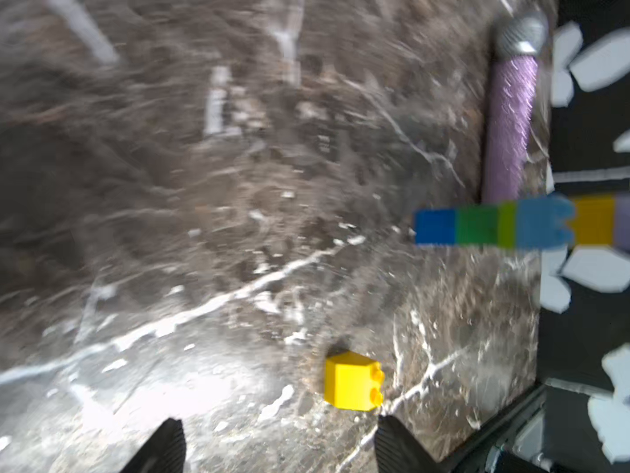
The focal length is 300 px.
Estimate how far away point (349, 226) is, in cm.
24.6
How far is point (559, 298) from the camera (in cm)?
61.6
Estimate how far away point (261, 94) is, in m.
0.191
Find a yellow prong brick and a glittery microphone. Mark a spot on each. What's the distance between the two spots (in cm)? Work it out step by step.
Yellow prong brick: pixel (353, 372), depth ≈ 22.6 cm
Glittery microphone: pixel (522, 38), depth ≈ 36.0 cm
Difference across the image ≈ 40.7 cm
Depth difference = 36.0 − 22.6 = 13.4 cm
Distance = √(difference across the image² + depth difference²) = √(40.7² + 13.4²) = 42.8 cm
